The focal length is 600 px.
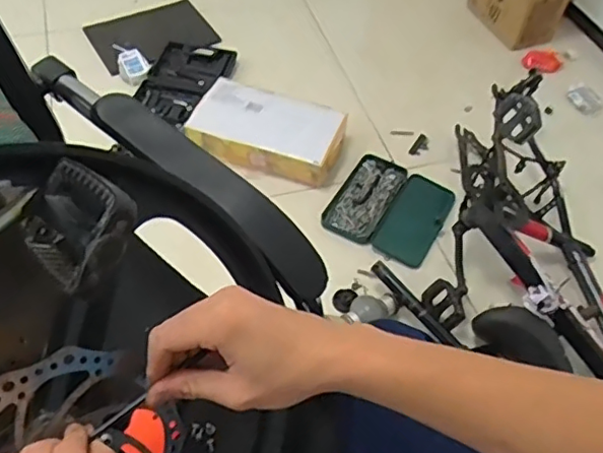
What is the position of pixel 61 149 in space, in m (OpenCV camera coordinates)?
(-0.159, -0.051, 0.395)

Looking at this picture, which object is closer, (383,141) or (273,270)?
(273,270)

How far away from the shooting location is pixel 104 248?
363mm

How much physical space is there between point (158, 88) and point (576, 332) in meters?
1.144

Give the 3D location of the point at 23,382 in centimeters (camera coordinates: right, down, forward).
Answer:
(-17.0, 9.5, 36.4)

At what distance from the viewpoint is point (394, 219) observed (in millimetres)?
1332

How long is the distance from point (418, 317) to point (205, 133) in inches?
25.14

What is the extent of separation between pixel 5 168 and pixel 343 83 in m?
1.317

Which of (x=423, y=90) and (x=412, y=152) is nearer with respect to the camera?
(x=412, y=152)

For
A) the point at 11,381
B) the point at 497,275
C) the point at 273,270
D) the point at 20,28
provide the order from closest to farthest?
1. the point at 11,381
2. the point at 273,270
3. the point at 497,275
4. the point at 20,28

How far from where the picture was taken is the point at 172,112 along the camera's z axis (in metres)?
1.516

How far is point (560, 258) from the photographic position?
4.161 feet

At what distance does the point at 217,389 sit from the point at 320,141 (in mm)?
1119

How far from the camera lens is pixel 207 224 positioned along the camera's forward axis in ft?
1.585

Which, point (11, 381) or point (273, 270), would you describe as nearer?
point (11, 381)

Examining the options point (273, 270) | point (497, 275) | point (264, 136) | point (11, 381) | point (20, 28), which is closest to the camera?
point (11, 381)

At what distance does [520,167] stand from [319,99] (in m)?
0.611

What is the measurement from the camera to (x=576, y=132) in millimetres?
1530

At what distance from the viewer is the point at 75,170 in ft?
1.261

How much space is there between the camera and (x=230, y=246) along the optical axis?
0.495 m

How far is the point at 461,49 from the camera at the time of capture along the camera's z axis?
1.803m

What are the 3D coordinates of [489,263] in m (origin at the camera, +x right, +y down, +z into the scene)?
(0.402, 0.079, 1.272)

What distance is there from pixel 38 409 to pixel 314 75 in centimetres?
138.6
